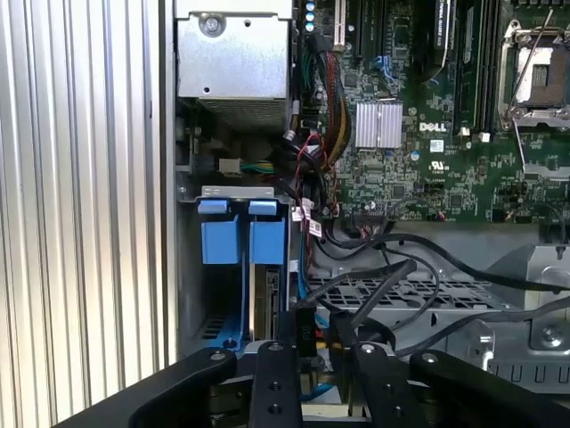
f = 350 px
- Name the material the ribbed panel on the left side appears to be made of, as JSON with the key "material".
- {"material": "metal"}
- What depth does the camera see pixel (405,42) at, in centimeters?
- around 33.3 centimeters
- For the log: distance between pixel (44,393) and the spot at (419,293), in centimeters?
- around 41.3 centimeters
- What depth does the camera see pixel (44,393) at, in centimeters?
- around 38.6 centimeters
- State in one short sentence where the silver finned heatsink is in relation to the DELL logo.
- The silver finned heatsink is just to the left of the DELL logo.
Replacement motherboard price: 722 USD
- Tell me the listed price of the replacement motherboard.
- 722 USD
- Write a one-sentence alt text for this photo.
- A black robotic gripper reaches into an open computer case with a green circuit board, bundled cables and blue drive holders.
- What's the depth of the spot at (419,293) in this frame, in centimeters?
- around 31.5 centimeters
